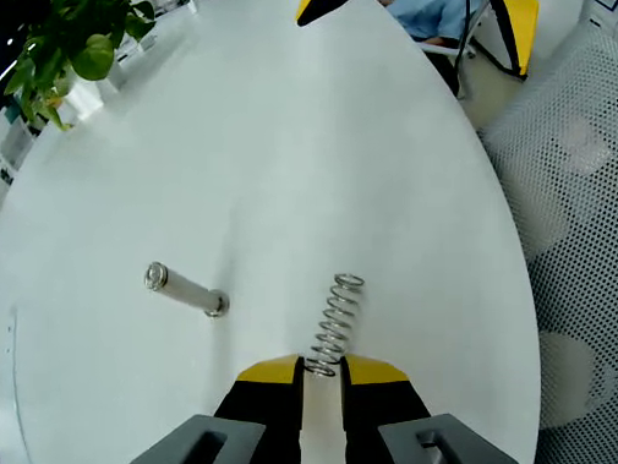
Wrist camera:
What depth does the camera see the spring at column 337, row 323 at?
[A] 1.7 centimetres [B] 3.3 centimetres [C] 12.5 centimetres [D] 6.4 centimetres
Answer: [C]
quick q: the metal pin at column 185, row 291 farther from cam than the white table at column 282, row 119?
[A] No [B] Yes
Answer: [A]
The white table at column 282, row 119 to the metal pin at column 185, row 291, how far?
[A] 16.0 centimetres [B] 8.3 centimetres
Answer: [A]
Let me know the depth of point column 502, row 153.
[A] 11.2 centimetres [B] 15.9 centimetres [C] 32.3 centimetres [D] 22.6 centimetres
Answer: [B]
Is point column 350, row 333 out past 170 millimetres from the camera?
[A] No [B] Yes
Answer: [A]
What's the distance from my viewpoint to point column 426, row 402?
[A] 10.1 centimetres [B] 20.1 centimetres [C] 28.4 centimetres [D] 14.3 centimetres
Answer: [A]
